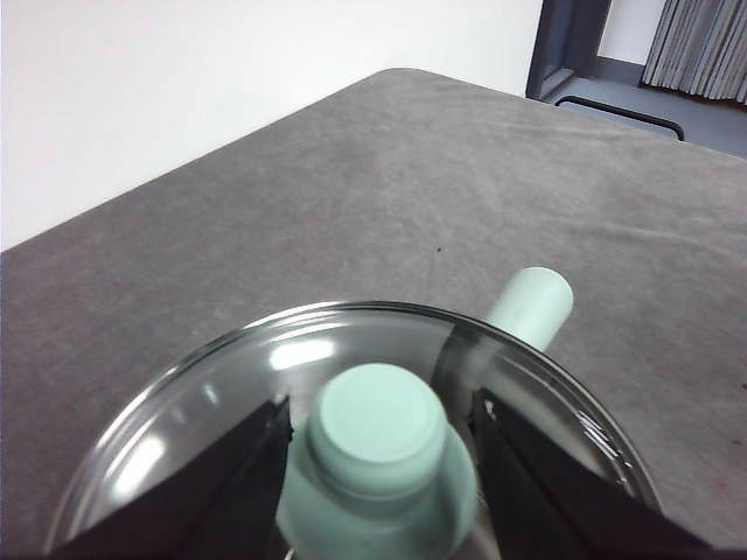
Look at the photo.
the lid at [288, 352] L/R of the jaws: left
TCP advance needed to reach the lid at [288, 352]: 63 millimeters
